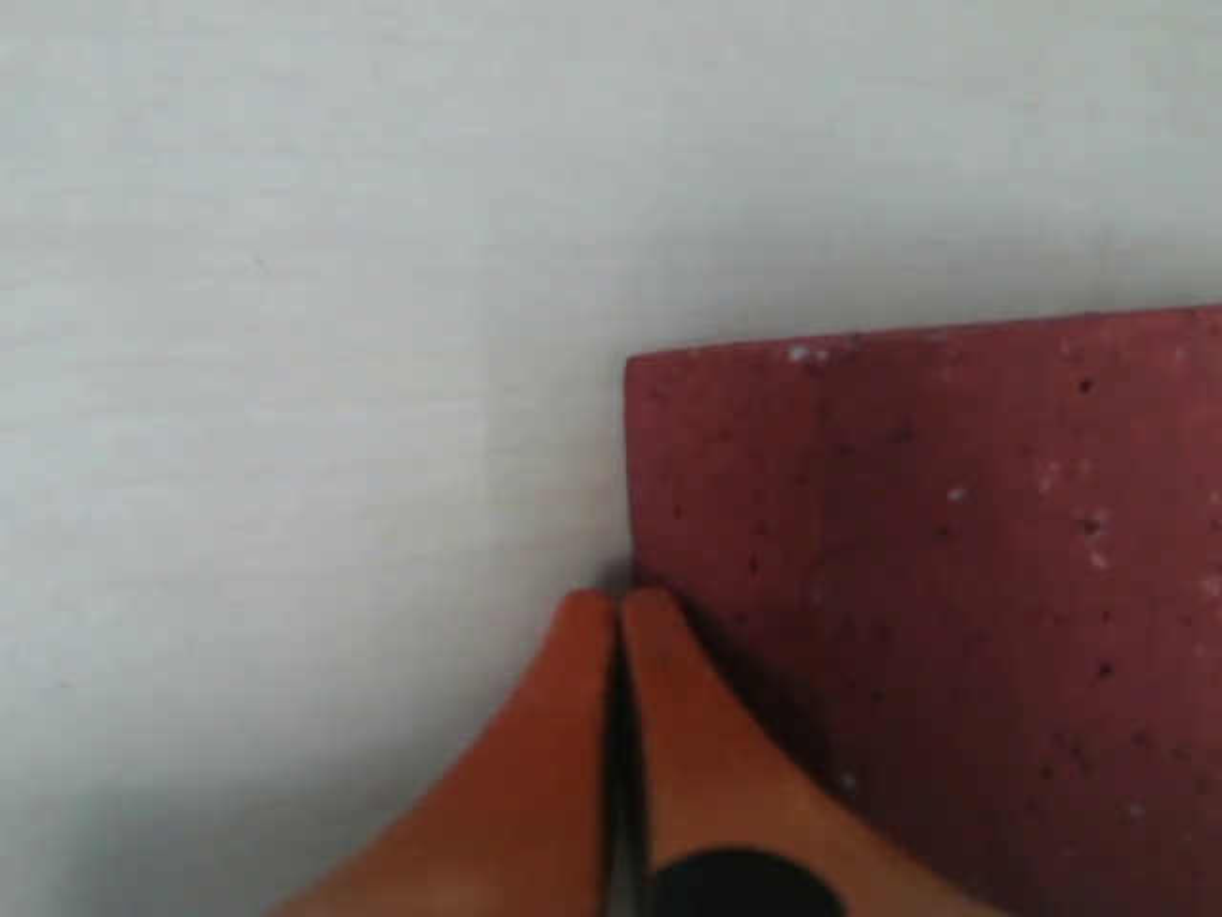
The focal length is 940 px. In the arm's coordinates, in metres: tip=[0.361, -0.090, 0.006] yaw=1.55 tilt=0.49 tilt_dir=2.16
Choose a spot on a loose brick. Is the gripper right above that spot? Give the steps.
Loose brick: pixel (955, 612)
Going straight down, the gripper lands at: (585, 638)
Error right in the picture ≈ 0.019 m
Error up in the picture ≈ 0.016 m
Picture right, in the arm's axes = (cos(yaw), sin(yaw)) = (cos(1.55), sin(1.55)) = (0.021, 1.000)
Picture up, in the arm's axes = (-sin(yaw), cos(yaw)) = (-1.000, 0.021)
Move = error right × picture right + error up × picture up = 0.019 × (0.021, 1.000) + 0.016 × (-1.000, 0.021) = (-0.016, 0.019) m
New position = tip + move = (0.361, -0.090) + (-0.016, 0.019) = (0.345, -0.071) m
Length of the move = √((-0.016)² + 0.019²) = 0.025 m
Lined up (within 0.02 m)? 0.025 ≥ 0.02, so no
